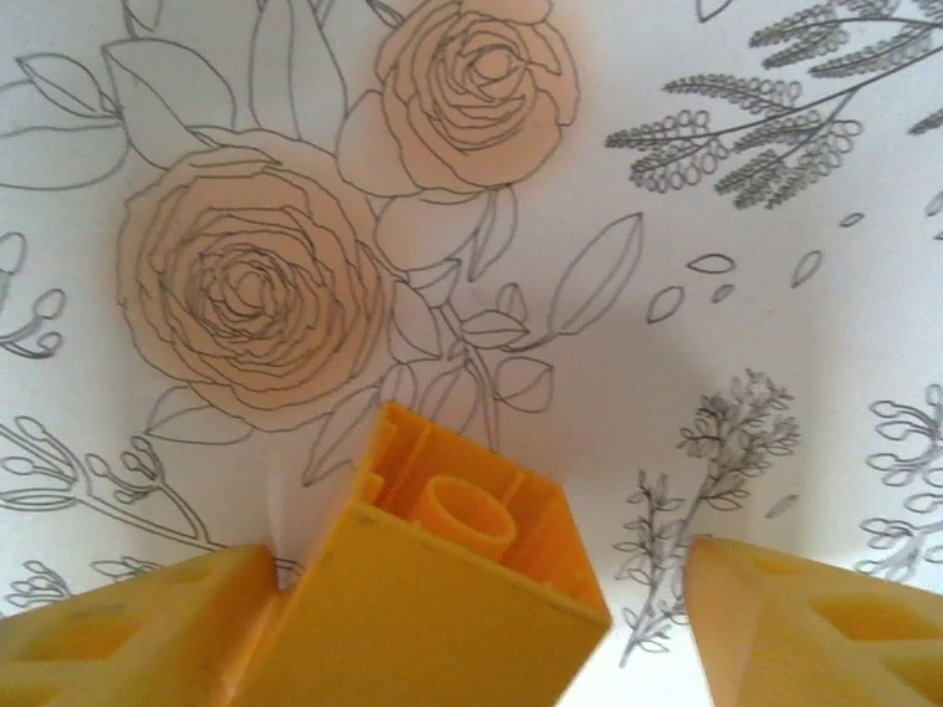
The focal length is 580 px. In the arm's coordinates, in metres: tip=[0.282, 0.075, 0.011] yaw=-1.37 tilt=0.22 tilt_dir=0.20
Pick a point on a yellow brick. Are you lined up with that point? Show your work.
Yellow brick: at (442, 589)
Where the gripper would land: (482, 567)
Gap right in the image ≈ -0.005 m
Gap up in the image ≈ 0.017 m, ignoring height (the point only appears below the landing spot because of the viewpoint)
Image right, in the arm's axes = (cos(yaw), sin(yaw)) = (cos(-1.37), sin(-1.37)) = (0.199, -0.980)
Image up, in the arm's axes = (-sin(yaw), cos(yaw)) = (0.980, 0.199)
Move = gap right × image right + gap up × image up = -0.005 × (0.199, -0.980) + 0.017 × (0.980, 0.199) = (0.016, 0.008) m
Goal = tip + move = (0.282, 0.075) + (0.016, 0.008) = (0.298, 0.083) m
Distance to move = √(0.016² + 0.008²) = 0.018 m
Lined up (within 0.02 m)? 0.018 < 0.02, so yes
